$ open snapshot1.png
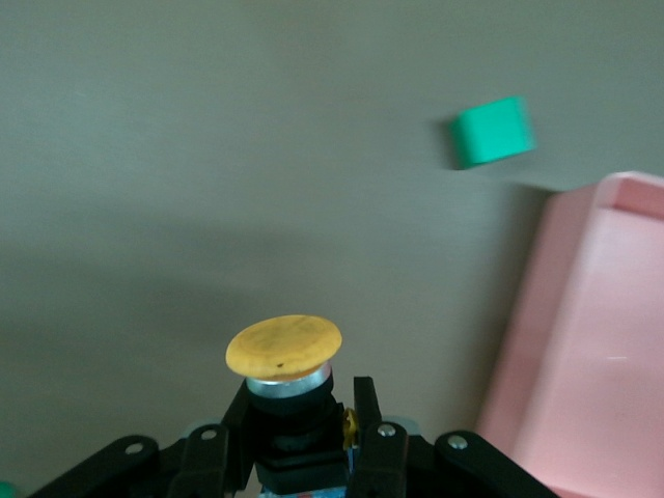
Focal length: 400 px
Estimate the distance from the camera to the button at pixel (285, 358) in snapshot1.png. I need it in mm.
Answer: Roughly 129 mm
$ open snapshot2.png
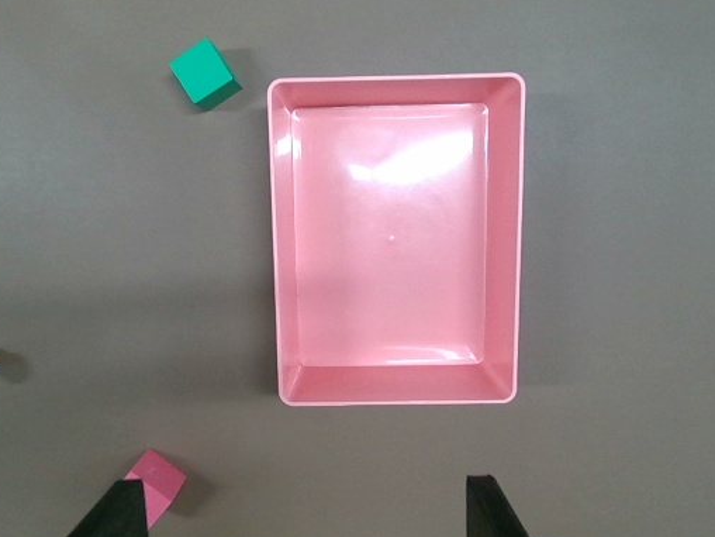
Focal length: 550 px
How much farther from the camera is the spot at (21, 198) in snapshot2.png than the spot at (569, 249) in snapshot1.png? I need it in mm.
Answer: 287 mm
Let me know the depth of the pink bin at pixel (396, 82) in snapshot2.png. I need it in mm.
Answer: Roughly 524 mm
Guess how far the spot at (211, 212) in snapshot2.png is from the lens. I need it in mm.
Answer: Roughly 626 mm
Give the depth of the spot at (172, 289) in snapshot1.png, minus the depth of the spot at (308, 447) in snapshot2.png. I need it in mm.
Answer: -237 mm
